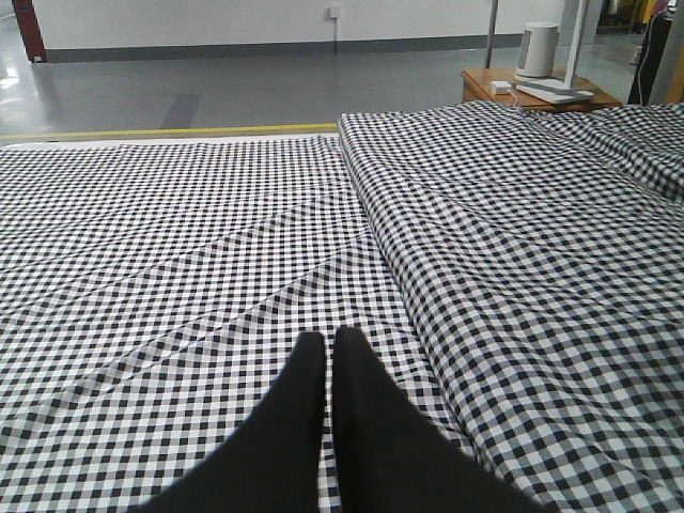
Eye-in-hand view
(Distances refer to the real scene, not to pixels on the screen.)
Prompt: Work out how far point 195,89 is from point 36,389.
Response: 3447 mm

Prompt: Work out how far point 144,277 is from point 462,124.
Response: 818 mm

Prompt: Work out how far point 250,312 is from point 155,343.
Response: 143 mm

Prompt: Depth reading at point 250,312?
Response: 813 mm

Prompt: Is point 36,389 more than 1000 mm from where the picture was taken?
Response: nope

